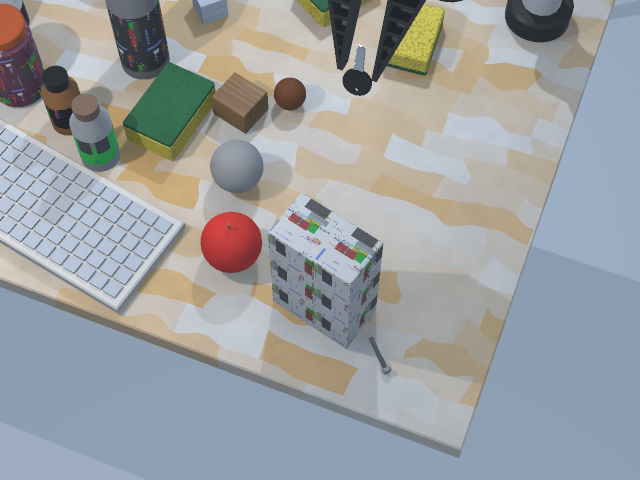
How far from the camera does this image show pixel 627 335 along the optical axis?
1944 millimetres

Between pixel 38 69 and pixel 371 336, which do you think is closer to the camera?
pixel 371 336

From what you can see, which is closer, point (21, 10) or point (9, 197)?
point (9, 197)

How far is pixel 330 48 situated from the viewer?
1.418m

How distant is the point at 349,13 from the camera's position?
88.9cm

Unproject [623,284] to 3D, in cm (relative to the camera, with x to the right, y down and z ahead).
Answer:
(54.3, 8.0, 199.1)

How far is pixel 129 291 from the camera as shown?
124.1 centimetres

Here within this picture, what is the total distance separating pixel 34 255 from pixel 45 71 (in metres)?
0.214

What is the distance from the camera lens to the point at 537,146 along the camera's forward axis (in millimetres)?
1349

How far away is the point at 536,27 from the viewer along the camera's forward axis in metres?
1.395

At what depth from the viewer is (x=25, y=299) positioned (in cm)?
197.4

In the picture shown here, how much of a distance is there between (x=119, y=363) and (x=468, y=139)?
84.1 centimetres

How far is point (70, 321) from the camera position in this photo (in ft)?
6.411

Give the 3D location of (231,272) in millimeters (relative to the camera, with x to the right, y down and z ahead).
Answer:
(-99, 36, 1242)

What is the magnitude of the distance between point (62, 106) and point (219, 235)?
10.12 inches

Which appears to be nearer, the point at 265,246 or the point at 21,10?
the point at 265,246

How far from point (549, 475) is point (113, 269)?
2.985ft
